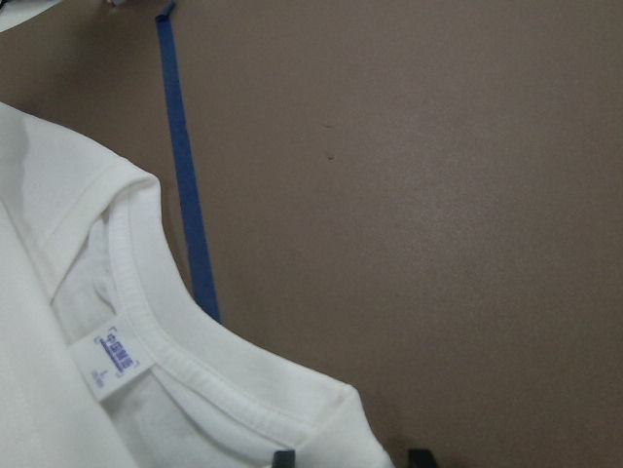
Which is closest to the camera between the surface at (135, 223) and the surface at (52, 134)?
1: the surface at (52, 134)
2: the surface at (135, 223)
2: the surface at (135, 223)
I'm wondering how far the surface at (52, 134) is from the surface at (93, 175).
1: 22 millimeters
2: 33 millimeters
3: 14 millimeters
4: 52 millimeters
4: 52 millimeters
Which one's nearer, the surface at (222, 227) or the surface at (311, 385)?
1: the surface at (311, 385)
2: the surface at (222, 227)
1: the surface at (311, 385)
